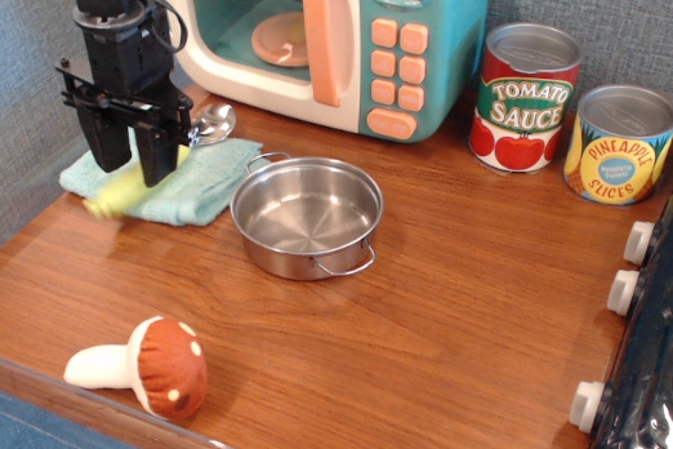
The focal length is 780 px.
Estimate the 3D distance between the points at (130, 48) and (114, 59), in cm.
1.2
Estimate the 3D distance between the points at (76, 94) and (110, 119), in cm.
2.9
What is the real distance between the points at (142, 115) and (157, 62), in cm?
3.5
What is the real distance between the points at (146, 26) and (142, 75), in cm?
2.9
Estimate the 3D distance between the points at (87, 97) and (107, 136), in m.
0.03
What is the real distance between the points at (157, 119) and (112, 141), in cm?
5.9
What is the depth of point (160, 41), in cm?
49.2
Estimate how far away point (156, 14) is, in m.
0.48
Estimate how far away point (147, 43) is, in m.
0.48
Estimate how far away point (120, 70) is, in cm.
47.2
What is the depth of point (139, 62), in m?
0.48
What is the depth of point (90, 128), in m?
0.51
